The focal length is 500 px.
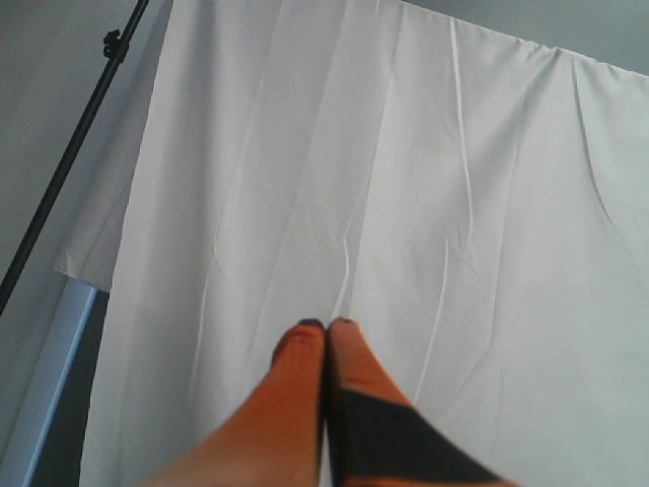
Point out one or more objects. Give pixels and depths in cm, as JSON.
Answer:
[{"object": "black pole", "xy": [70, 163], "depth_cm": 64.1}]

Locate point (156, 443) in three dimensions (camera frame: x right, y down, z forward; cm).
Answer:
(-22.6, 30.2, 68.3)

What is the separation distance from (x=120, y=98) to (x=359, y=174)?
0.393 metres

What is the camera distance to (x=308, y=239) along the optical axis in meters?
0.765

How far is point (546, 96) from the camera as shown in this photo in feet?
2.848

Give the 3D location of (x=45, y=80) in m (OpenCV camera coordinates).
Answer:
(-0.457, -0.230, 0.829)

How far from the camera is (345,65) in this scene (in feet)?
2.697

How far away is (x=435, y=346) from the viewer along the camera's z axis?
0.775 metres

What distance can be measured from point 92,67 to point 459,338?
29.52 inches

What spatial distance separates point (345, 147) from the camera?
800mm

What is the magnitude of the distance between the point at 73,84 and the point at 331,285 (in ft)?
1.783

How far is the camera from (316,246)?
76.6 centimetres

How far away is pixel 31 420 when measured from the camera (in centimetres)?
77.7

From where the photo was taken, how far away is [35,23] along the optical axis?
83.0 centimetres

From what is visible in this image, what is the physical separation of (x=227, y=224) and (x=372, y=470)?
2.262 ft

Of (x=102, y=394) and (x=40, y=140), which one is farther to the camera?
(x=40, y=140)
